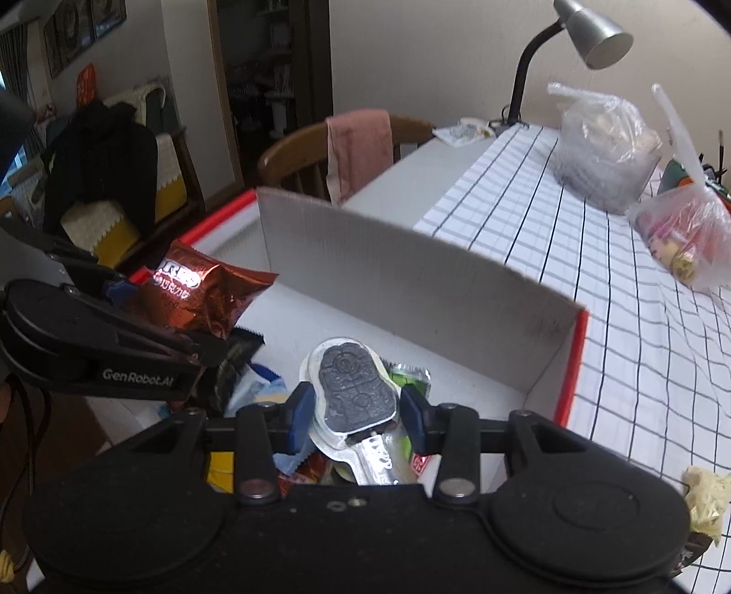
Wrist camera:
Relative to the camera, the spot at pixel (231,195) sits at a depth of 199.7 centimeters.
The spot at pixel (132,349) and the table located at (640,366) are 41.3 centimeters apart.
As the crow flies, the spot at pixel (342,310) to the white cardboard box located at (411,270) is 9.7 centimeters.
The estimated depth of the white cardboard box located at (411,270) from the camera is 24.6 centimeters.
